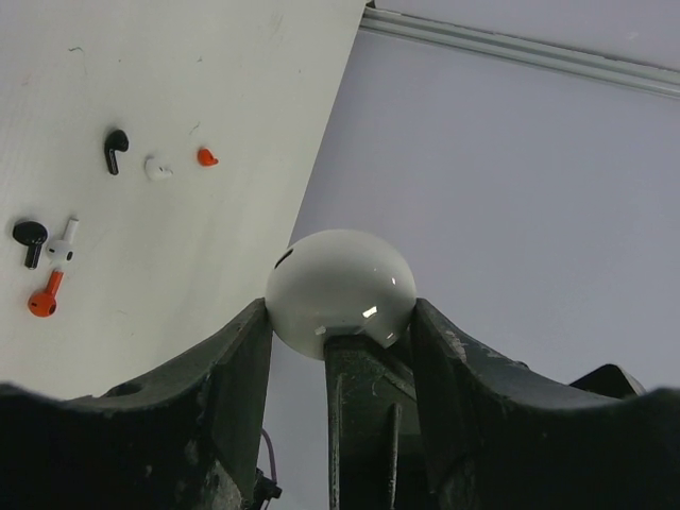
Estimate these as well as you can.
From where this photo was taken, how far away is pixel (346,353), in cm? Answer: approx. 12.8 centimeters
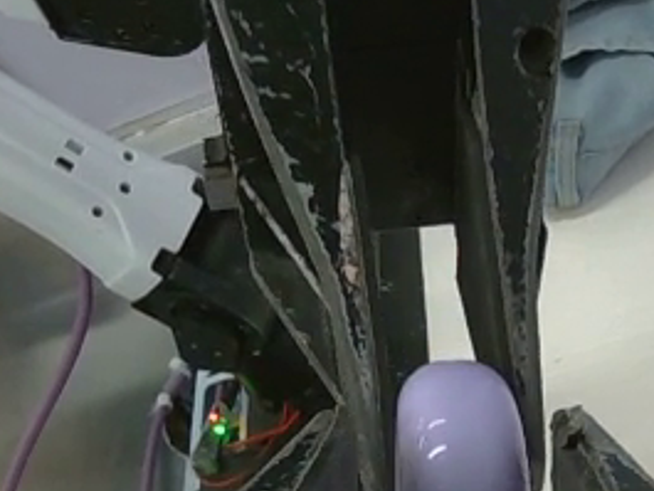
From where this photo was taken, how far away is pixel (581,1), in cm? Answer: approx. 63.1 centimeters
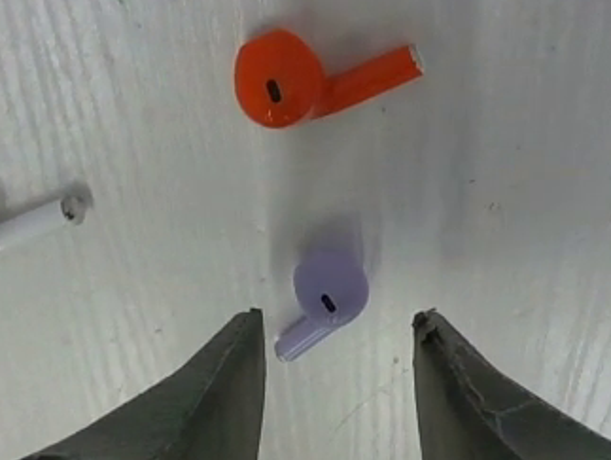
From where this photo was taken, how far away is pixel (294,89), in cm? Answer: approx. 12.6 centimeters
